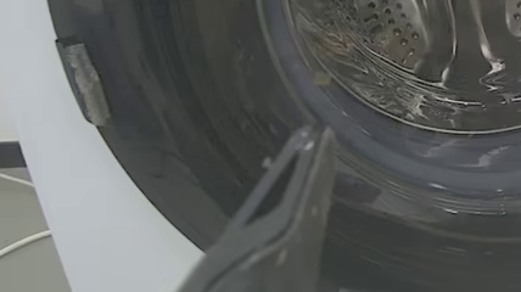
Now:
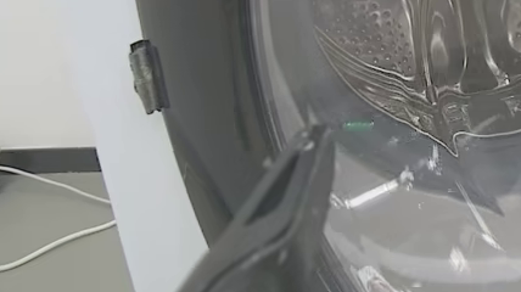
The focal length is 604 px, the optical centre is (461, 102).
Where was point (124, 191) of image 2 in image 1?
[62, 207]
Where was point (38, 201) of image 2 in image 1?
out of view
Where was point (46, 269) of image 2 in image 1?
[4, 275]
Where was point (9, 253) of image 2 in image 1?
out of view
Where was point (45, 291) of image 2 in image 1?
out of view
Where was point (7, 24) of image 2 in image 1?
out of view
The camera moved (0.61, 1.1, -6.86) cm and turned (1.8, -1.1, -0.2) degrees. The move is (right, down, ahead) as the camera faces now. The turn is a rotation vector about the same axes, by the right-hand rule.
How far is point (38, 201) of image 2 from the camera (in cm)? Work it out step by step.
In image 1: out of view, so can't triangulate
Depth by eye ≈ 101.3 cm
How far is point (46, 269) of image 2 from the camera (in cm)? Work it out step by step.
In image 1: (4, 275)
Lens distortion: too large to triangulate
Depth by eye ≈ 86.8 cm
